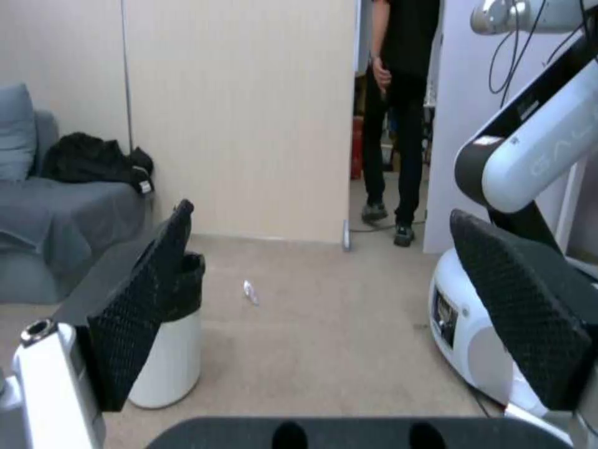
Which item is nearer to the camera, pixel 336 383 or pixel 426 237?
pixel 336 383

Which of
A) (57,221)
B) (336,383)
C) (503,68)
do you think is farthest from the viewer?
(503,68)

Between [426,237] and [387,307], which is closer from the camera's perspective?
[387,307]

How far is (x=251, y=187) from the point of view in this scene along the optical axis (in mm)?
1854

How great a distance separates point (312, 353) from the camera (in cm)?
98.5

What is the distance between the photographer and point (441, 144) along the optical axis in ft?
5.47

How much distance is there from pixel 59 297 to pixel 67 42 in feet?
3.91

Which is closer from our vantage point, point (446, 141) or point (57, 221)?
point (57, 221)

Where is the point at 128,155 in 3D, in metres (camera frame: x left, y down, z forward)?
(1.017, -0.305, 1.792)

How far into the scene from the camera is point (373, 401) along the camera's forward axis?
2.692 feet

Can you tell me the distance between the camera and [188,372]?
2.630 ft

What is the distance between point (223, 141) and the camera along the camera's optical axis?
1806 mm

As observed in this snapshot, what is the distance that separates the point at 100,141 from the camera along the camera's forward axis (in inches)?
69.19

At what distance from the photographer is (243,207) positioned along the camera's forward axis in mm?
1877

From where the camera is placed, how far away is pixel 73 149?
5.449 feet

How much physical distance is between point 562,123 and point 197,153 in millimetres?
1670

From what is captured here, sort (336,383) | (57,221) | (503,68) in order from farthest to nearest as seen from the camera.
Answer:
(503,68)
(57,221)
(336,383)

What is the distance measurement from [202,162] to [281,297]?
0.90m

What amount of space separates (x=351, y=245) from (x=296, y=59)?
34.38 inches

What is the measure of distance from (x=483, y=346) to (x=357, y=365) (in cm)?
35.0

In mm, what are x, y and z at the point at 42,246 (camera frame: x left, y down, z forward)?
(919, 58, 1072)

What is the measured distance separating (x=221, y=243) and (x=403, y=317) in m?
1.08

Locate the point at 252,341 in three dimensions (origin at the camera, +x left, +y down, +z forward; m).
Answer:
(0.161, 0.298, 1.033)
